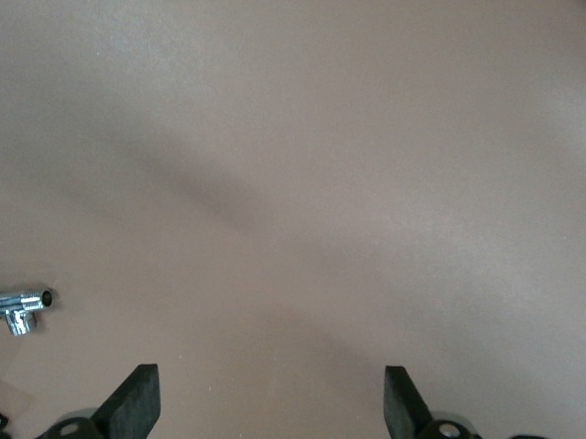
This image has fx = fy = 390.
Tell me which way, left or right, the TCP should go for the small chrome fitting @ 16,306.
left
How far ahead, along the approach direction, is the small chrome fitting @ 16,306 from the gripper fingers? Measure in cm. Number only.
16.1
